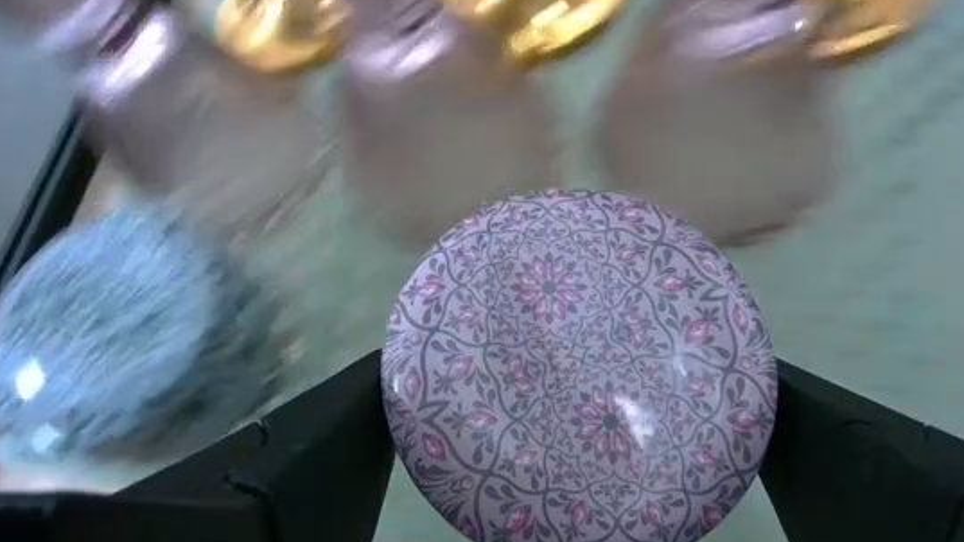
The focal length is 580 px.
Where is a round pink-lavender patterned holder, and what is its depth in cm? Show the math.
Pixel: (578, 402)
Edge pixels: (383, 382), (776, 382)
Size in the image = 776 - 383 = 393 px
Real size ≈ 5.8 cm
Distance from the camera = focal length · real size / size in the image = 580 · 5.8 / 393 = 8.6 cm
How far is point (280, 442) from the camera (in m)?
0.069
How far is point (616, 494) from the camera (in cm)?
7.8
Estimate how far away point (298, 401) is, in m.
0.082
